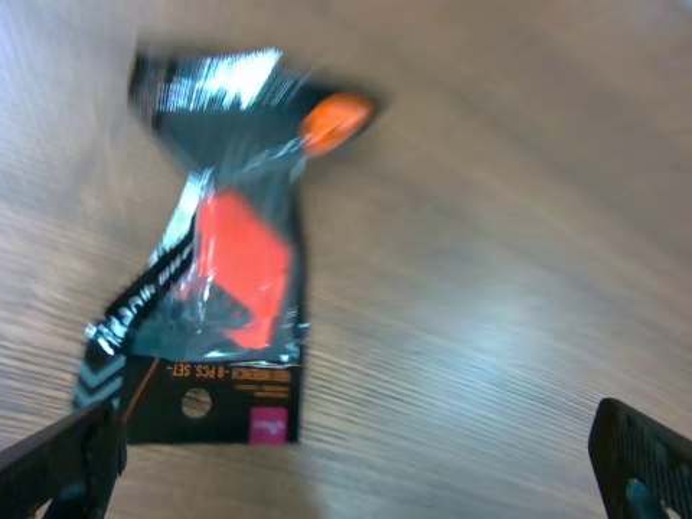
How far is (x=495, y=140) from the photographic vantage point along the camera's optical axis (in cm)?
20.8

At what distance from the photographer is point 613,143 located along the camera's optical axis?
0.753ft

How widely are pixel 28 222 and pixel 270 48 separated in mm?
103

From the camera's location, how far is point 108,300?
169 millimetres

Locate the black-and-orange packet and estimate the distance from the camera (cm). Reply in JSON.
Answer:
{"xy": [221, 302], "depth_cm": 17.7}

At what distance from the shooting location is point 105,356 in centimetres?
16.8

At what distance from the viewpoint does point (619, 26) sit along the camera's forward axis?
22.0 centimetres

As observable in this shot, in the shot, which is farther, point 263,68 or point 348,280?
point 348,280

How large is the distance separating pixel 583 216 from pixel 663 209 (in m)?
0.056

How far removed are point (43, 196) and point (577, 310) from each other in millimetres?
240

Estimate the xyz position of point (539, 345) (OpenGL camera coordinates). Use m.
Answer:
(0.099, -0.044, -0.235)

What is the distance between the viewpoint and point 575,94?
218 millimetres

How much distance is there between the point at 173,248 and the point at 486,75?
14.9cm

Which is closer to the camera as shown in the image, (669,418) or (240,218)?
(240,218)

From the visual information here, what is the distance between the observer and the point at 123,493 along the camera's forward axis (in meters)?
0.181

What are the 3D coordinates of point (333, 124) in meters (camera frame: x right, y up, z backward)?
(-0.005, 0.051, -0.178)

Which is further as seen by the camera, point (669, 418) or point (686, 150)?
point (669, 418)

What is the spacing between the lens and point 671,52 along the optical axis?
9.13 inches
